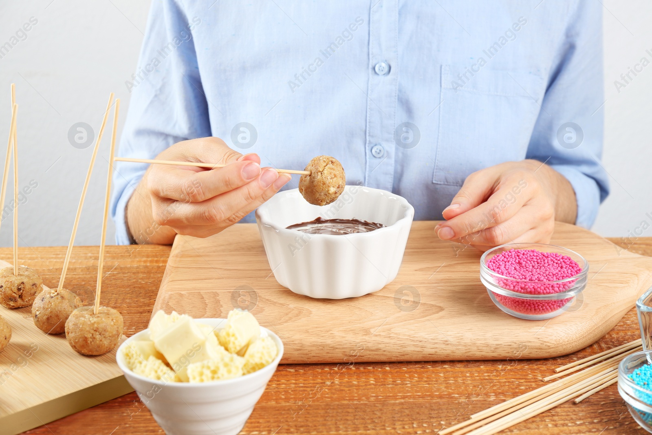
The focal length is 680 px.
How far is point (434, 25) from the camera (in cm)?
71.5
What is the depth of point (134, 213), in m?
0.741
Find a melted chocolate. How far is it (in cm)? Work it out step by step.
Pixel: (335, 226)
Opposite edges: (287, 228), (383, 225)
Apparent size = sqrt((383 - 287)**2 + (228 - 225)**2) = 96 px
True size ~ 8.8 cm
Distance = focal length * true size / apparent size = 680 * 8.8 / 96 = 62.3 cm
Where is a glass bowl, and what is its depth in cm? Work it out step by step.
Pixel: (533, 290)
Opposite edges: (480, 280), (583, 289)
Apparent size = sqrt((583 - 480)**2 + (289 - 280)**2) = 103 px
True size ~ 7.9 cm
Distance = focal length * true size / apparent size = 680 * 7.9 / 103 = 52.2 cm
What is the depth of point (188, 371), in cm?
39.1
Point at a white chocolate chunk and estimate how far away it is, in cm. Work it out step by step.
Pixel: (187, 345)
Opposite edges: (154, 344), (223, 348)
Apparent size = sqrt((223 - 154)**2 + (348 - 344)**2) = 69 px
True size ~ 4.1 cm
Distance = focal length * true size / apparent size = 680 * 4.1 / 69 = 40.4 cm
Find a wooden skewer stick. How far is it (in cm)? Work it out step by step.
Pixel: (107, 210)
Opposite edges: (95, 314), (119, 98)
Apparent size = sqrt((119 - 95)**2 + (314 - 98)**2) = 217 px
True size ~ 15.0 cm
Distance = focal length * true size / apparent size = 680 * 15.0 / 217 = 47.0 cm
